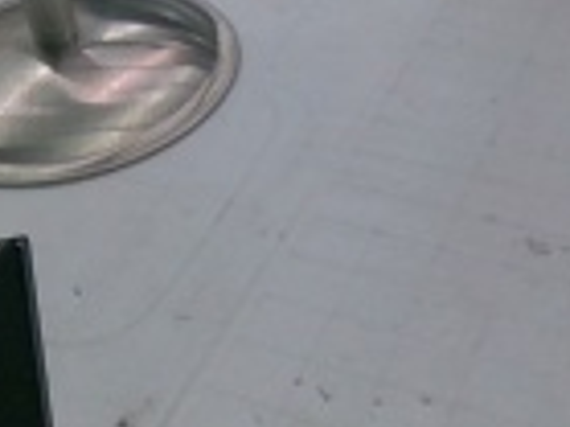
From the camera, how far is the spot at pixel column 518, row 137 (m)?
Approx. 0.342 metres.
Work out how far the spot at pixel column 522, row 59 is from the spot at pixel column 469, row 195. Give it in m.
Approx. 0.090 metres.
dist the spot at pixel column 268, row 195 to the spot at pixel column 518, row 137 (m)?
Approx. 0.100 metres.
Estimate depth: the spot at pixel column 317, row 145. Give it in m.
Approx. 0.351 metres.
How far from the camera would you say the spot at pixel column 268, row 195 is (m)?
Approx. 0.333 metres.
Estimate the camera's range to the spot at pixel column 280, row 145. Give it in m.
Approx. 0.353 metres.
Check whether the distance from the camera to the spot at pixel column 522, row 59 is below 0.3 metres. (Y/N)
N.
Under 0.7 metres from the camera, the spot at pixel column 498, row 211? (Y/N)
Y.
